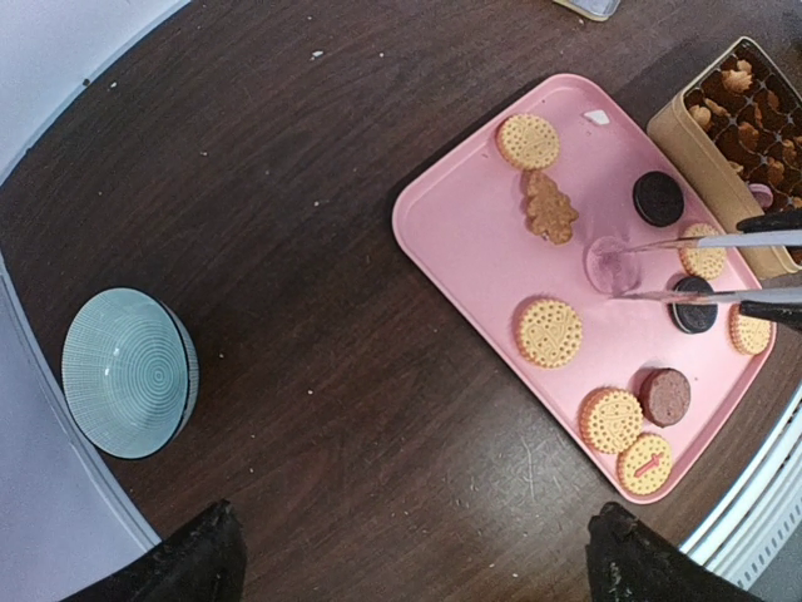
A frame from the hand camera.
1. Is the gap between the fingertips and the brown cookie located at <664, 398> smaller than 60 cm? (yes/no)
Yes.
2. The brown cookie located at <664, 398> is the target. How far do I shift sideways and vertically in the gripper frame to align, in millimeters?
Go 183 mm to the right and 80 mm down.
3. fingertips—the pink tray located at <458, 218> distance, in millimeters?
approx 235 mm
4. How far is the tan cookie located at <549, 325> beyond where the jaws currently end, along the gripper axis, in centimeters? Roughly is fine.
19 cm along the approach axis.
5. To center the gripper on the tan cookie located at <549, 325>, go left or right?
Easy: right.
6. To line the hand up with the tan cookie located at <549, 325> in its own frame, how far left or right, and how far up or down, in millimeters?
The alignment correction needed for the tan cookie located at <549, 325> in the tool frame is 91 mm to the right and 35 mm down.
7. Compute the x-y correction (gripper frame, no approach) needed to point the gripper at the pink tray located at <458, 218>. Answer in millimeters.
The in-plane displacement from the gripper axis to the pink tray located at <458, 218> amounts to 29 mm to the right and 28 mm up.
